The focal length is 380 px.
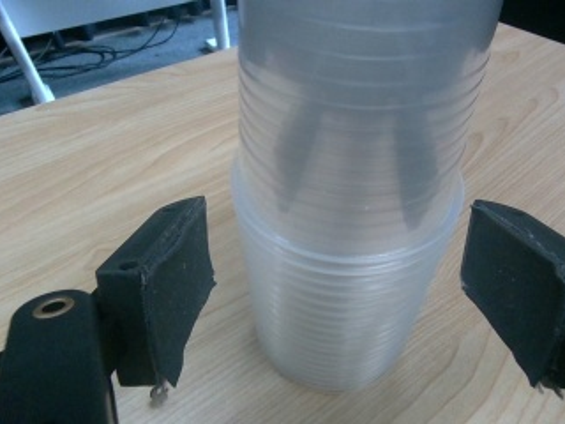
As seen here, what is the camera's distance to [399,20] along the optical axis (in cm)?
6.7

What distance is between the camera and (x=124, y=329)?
68mm

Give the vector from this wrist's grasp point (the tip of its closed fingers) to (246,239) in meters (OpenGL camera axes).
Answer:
(-0.026, 0.000, 0.000)

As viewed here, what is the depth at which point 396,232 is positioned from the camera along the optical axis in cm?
9.7

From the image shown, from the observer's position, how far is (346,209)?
3.60 inches

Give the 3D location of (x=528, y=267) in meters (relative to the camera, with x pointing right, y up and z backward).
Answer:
(0.050, -0.011, -0.075)

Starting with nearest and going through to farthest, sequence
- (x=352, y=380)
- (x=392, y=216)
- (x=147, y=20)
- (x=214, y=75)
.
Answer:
1. (x=392, y=216)
2. (x=352, y=380)
3. (x=214, y=75)
4. (x=147, y=20)

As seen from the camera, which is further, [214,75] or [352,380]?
[214,75]

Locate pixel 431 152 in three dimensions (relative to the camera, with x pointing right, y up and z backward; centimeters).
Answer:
(3.5, 1.4, -8.9)

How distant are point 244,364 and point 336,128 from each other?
0.415ft

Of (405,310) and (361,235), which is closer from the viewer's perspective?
(361,235)

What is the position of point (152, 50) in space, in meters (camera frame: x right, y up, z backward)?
(-0.592, 0.742, -1.785)

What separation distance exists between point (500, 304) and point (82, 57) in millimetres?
2037

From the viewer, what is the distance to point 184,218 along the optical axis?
88 millimetres

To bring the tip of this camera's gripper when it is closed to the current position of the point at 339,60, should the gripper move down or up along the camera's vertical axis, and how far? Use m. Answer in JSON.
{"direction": "up", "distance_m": 0.036}

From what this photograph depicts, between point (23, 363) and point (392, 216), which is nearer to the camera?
point (23, 363)

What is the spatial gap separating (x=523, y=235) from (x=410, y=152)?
30 mm

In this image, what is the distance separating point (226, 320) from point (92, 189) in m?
0.14

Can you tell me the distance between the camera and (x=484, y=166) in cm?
26.1

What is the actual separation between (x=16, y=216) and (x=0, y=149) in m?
0.08

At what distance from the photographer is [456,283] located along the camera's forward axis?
0.642 ft

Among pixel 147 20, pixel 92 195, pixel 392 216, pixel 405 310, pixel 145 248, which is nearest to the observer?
pixel 145 248

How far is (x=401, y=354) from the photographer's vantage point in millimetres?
171

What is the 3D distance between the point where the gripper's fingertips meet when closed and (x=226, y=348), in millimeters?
92

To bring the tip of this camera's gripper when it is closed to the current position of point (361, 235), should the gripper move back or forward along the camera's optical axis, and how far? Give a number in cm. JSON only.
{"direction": "back", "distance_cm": 1.7}

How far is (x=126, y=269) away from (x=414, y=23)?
67 mm

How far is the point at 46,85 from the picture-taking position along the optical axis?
157.2cm
